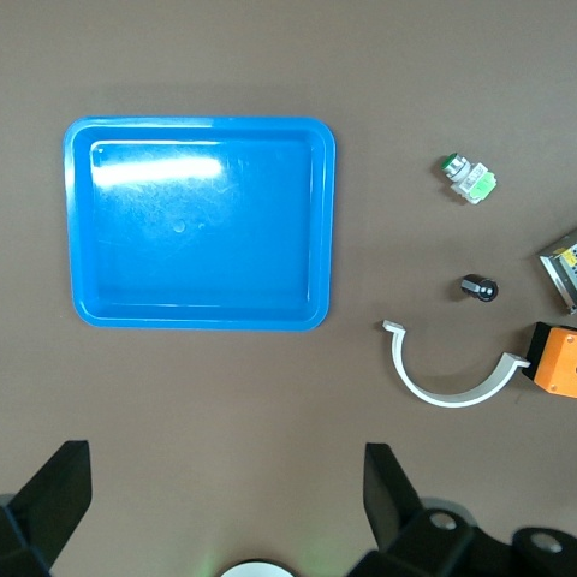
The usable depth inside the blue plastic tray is 2.9 cm.
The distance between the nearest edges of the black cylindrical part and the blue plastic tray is 16.7 cm.
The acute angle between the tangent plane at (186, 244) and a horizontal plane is 0°.
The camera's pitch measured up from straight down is 11°.
